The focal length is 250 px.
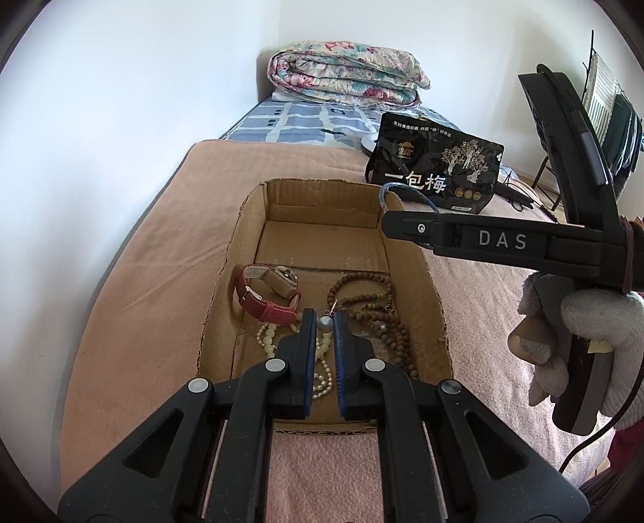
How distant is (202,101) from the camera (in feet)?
1.516

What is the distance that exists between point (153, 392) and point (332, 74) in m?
1.185

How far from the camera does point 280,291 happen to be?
234 millimetres

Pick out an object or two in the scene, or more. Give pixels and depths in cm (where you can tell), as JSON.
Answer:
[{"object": "pale pearl string", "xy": [322, 374]}, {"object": "folded floral quilt", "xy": [346, 74], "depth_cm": 88.9}, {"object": "small grey pearl earring", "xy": [325, 323]}, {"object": "red-strapped watch", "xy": [267, 291]}, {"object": "open cardboard box", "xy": [241, 257], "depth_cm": 23.5}, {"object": "black snack pouch", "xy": [434, 169], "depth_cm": 36.2}]

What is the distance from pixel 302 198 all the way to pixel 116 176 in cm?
27.5

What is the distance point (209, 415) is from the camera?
0.189ft

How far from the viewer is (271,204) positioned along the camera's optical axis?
0.312 metres

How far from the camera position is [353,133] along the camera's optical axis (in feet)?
2.128

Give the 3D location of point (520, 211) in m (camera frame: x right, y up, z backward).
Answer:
(0.481, 0.103, -0.456)

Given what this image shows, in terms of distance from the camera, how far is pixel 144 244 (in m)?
0.277

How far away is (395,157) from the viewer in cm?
35.4

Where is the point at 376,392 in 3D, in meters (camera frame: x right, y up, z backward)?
(0.017, -0.044, -0.069)

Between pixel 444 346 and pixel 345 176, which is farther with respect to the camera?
pixel 345 176

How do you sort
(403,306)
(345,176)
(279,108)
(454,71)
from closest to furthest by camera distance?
(403,306)
(345,176)
(279,108)
(454,71)

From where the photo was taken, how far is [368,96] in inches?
37.79

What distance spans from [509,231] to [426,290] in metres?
0.131

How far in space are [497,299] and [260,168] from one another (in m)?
0.447

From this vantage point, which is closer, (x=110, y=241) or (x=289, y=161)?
(x=110, y=241)
